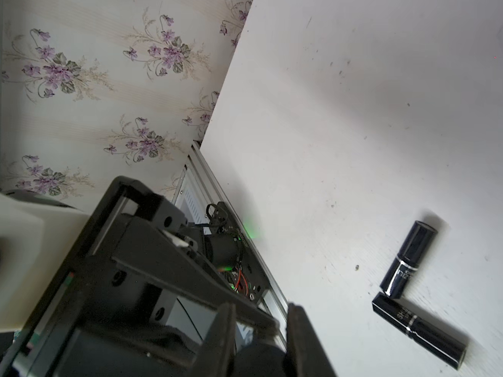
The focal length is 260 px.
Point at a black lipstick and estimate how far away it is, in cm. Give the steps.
Pixel: (405, 265)
Endpoints: (388, 296), (427, 225)
Span in pixels = √((427 − 388)² + (296 − 225)²) = 81 px
True span ≈ 7.6 cm
Depth = focal length × true span / span in pixels = 260 × 7.6 / 81 = 24.4 cm
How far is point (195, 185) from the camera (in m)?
0.653
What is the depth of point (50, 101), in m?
0.499
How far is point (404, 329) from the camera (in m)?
0.239
